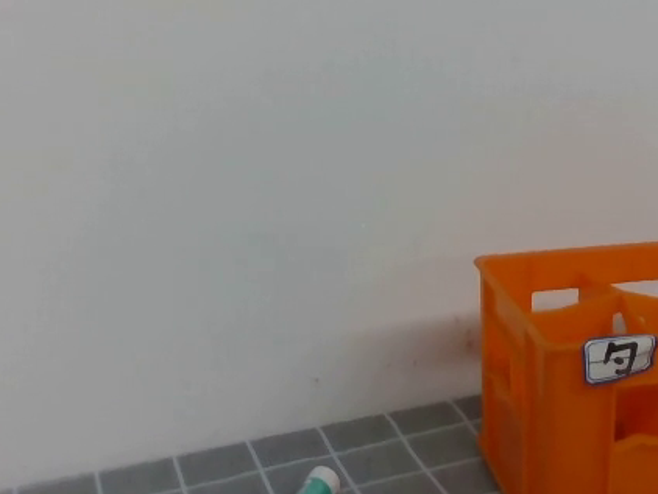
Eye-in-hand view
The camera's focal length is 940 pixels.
> what's the gap in depth from the spot at pixel (209, 100) to the spot at pixel (401, 412)
Approximately 9.4 centimeters
> Can you tell how far the spot at pixel (459, 53) is from the camera?
Approximately 62.5 centimeters
> Estimate the real-world distance between the spot at pixel (629, 67) and the spot at pixel (209, 100).
Approximately 29.4 centimeters
